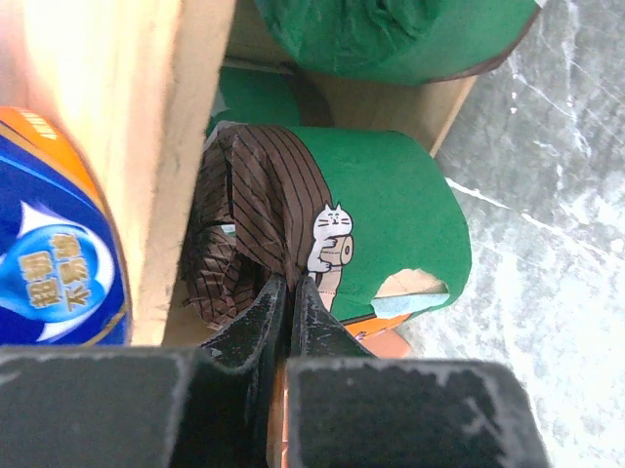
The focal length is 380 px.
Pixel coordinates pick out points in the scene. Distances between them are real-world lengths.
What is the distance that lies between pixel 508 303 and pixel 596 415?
10.7 centimetres

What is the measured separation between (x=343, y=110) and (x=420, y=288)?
179mm

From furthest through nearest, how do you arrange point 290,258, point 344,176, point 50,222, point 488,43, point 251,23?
point 251,23, point 488,43, point 344,176, point 290,258, point 50,222

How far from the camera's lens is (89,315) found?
0.107m

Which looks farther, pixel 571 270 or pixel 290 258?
pixel 571 270

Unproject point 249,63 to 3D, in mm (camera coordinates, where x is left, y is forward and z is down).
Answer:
(42, 255, -116)

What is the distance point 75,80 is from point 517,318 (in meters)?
0.341

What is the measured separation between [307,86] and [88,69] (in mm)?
210

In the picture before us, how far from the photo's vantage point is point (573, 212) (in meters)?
0.279

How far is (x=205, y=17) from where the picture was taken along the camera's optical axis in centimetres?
8.1

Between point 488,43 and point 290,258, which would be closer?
point 290,258

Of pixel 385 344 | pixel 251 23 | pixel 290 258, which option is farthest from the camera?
pixel 385 344

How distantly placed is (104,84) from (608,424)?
0.398 m

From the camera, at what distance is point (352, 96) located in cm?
28.8

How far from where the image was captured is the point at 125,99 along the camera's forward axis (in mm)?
95

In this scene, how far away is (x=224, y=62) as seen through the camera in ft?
0.783

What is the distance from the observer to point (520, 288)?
31.4cm

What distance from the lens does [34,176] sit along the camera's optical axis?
101 millimetres

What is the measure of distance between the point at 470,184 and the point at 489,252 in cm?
5.9

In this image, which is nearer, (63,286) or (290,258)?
(63,286)

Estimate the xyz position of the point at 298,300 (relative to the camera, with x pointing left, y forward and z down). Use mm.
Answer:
(4, 117, 20)

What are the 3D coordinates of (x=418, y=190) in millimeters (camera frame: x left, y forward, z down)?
(-47, 169, -20)

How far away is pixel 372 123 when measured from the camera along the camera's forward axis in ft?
0.932
